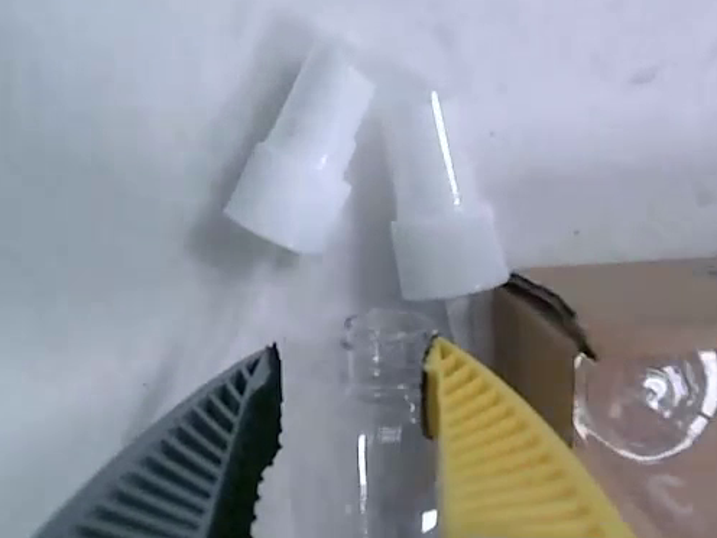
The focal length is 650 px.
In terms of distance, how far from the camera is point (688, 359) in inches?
6.68

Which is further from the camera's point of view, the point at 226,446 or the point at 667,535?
the point at 667,535

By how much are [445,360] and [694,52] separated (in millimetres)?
103

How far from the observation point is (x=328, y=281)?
16.3cm

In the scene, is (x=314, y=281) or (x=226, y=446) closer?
(x=226, y=446)

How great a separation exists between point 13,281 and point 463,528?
122mm

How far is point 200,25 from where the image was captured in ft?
0.492

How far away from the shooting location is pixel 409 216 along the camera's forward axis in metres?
0.159

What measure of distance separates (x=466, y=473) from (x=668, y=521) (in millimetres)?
111

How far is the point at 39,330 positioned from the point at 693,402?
0.541 ft

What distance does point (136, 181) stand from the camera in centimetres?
15.4

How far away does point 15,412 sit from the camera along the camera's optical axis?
0.160m

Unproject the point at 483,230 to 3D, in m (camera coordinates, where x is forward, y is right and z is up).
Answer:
(0.153, 0.029, 0.009)

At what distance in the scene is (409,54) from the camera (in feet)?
0.509

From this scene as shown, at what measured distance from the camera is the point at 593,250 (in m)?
0.169

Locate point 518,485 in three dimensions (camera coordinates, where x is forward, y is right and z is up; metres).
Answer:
(0.095, 0.022, -0.030)

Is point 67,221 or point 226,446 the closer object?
point 226,446
